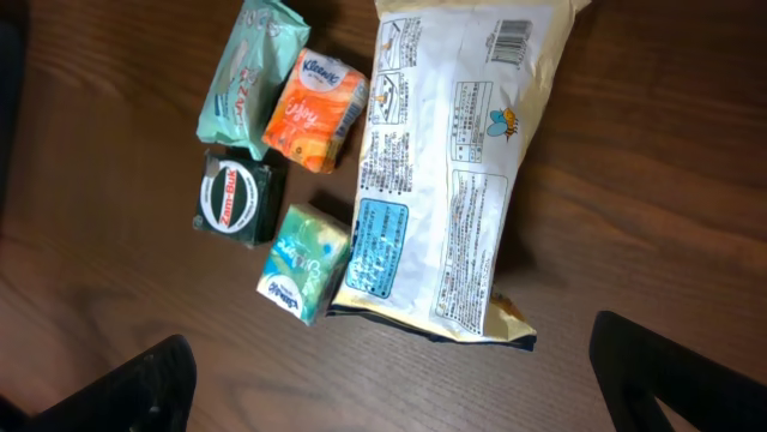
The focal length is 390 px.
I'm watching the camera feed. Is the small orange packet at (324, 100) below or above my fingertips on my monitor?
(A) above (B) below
A
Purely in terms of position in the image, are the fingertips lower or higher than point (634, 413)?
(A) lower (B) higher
B
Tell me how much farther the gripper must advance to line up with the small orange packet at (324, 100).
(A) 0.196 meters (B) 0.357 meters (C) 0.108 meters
A
